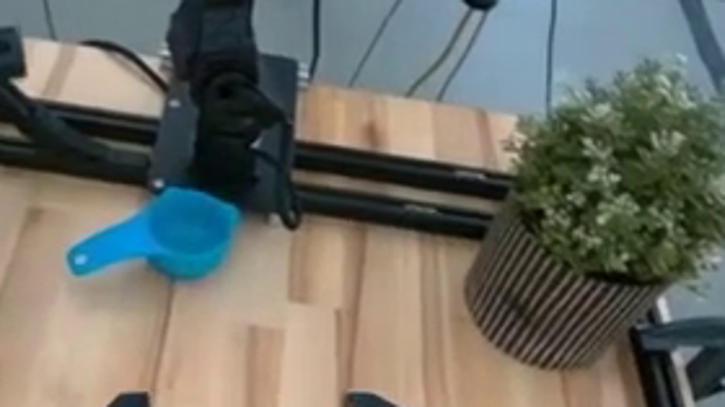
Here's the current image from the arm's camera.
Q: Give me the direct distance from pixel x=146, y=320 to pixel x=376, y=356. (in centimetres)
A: about 18.8 centimetres
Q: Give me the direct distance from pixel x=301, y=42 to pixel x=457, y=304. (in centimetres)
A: about 173.7 centimetres
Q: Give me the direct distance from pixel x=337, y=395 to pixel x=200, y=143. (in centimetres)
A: about 24.6 centimetres
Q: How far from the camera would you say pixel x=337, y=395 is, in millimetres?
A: about 650 millimetres
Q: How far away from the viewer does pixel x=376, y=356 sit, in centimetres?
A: about 68.5 centimetres
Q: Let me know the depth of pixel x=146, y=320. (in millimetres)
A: about 647 millimetres
